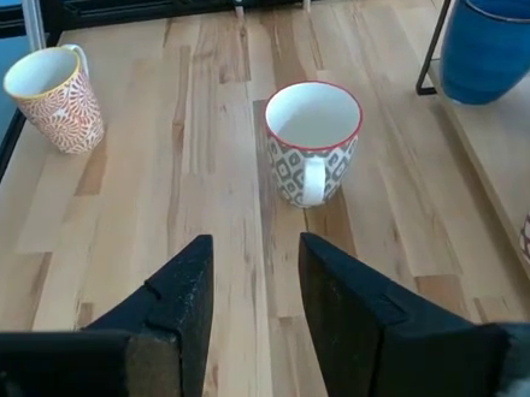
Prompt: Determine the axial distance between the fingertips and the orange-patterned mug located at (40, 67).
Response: Approx. 37 cm.

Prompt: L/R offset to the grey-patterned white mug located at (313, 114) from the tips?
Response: About 8 cm to the right, I think.

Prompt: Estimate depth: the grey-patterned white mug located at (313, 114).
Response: The depth is 37 cm.

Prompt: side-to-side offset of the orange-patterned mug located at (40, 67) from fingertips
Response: That's 22 cm to the left.

